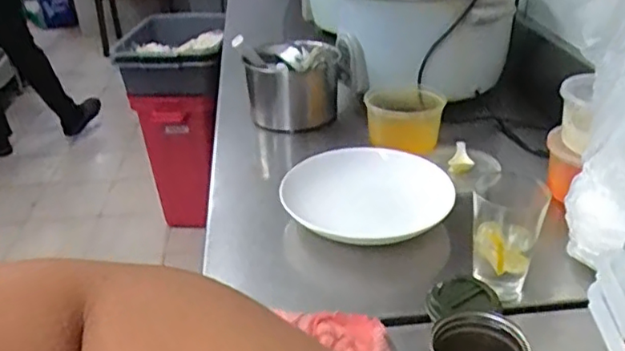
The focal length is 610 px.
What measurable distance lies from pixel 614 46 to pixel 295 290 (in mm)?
513

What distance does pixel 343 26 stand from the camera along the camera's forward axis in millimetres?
1257

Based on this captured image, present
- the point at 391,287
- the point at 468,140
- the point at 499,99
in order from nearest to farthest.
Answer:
1. the point at 391,287
2. the point at 468,140
3. the point at 499,99

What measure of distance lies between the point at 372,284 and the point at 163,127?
1.538 meters

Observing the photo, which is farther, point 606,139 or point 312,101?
point 312,101

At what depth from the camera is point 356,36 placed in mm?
1240

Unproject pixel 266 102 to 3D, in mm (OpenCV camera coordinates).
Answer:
(-92, -147, 1226)

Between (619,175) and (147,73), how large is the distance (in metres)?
1.666

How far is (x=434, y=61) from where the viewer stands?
3.859 feet

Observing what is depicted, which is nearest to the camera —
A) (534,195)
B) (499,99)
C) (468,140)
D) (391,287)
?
(534,195)

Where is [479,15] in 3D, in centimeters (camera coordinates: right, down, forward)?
(31.2, -29.8, 114.2)

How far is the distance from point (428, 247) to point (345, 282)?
128 mm

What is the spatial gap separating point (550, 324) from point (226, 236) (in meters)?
0.582

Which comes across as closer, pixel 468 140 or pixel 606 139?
pixel 606 139

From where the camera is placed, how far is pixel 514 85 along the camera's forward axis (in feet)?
4.465

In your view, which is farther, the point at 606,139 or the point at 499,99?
the point at 499,99

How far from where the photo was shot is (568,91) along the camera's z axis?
919 millimetres

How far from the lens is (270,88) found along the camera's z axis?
120.3 cm

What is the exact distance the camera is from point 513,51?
52.42 inches

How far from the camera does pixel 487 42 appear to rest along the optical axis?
1.200 metres

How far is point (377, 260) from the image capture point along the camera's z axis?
33.66 inches

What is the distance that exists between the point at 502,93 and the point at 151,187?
5.560ft

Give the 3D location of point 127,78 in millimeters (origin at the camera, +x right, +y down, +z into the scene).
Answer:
(-625, -327, 2072)
